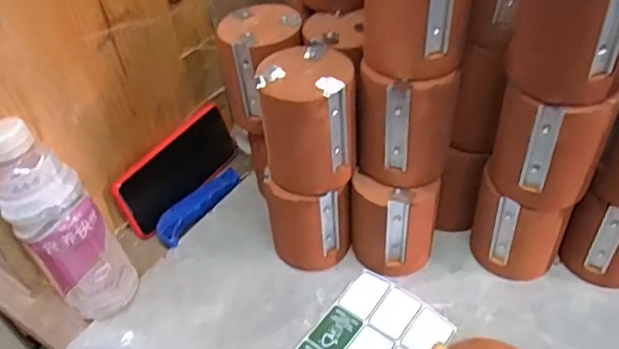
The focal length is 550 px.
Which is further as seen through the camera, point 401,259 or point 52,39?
point 401,259

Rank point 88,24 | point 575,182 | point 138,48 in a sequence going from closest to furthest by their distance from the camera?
point 575,182, point 88,24, point 138,48

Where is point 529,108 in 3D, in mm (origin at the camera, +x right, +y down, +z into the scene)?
(159, -48, 397)

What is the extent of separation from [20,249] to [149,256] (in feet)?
0.443

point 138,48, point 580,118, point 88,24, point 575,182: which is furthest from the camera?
point 138,48

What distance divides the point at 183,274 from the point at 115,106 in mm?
178

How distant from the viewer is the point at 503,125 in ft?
1.438

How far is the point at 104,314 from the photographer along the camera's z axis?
0.516 meters

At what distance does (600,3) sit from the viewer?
33.1 cm

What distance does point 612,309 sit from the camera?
19.34 inches

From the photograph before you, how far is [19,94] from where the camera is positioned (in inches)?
18.01

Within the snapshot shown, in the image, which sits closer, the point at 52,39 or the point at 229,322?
the point at 52,39

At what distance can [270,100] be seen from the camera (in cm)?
42.1

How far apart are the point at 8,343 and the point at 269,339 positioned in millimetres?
1039

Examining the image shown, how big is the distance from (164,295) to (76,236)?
0.355ft

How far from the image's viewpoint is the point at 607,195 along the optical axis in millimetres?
445

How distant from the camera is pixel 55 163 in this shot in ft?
1.469

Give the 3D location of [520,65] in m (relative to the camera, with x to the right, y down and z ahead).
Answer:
(0.149, -0.077, 0.388)

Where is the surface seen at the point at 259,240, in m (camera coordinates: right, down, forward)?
(-0.052, 0.069, 0.578)

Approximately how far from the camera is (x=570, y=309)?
495mm

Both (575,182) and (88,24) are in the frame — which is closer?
(575,182)

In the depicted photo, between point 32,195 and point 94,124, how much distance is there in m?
0.110

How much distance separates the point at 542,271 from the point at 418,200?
14.8 centimetres
